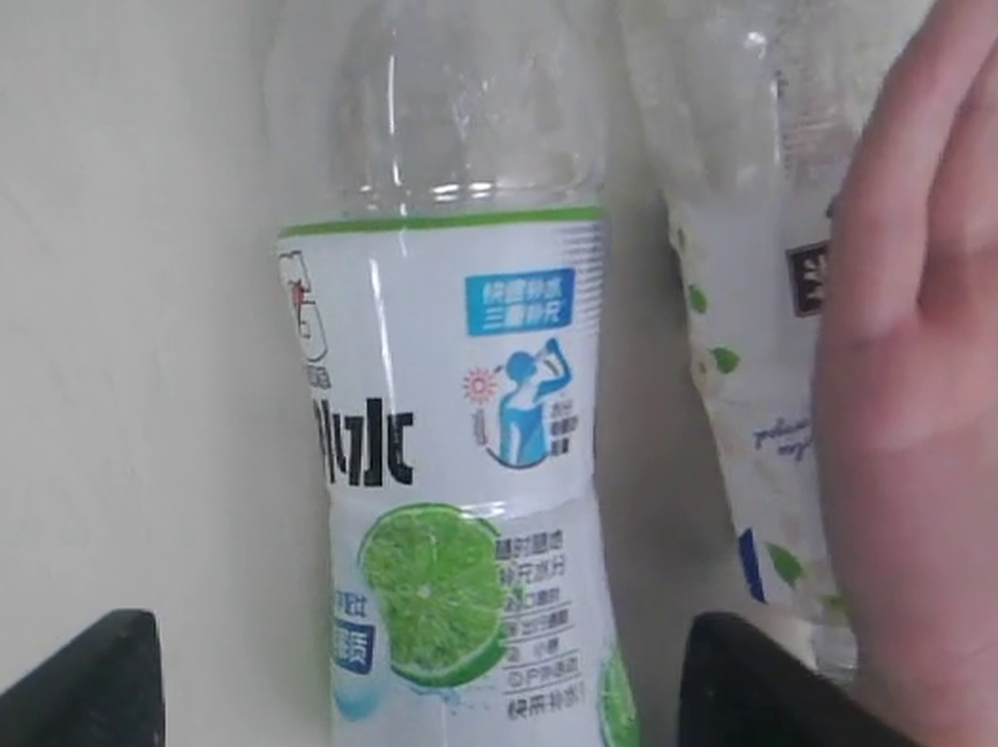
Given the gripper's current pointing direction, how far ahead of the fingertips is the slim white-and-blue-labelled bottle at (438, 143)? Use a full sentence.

The gripper's remaining advance to be level with the slim white-and-blue-labelled bottle at (438, 143) is 7.7 cm.

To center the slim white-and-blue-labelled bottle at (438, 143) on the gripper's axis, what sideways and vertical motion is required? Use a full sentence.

To center the slim white-and-blue-labelled bottle at (438, 143) on the tool axis, the gripper moves 0.2 cm right and 6.1 cm up.

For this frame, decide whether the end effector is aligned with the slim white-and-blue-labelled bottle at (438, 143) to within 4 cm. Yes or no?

no

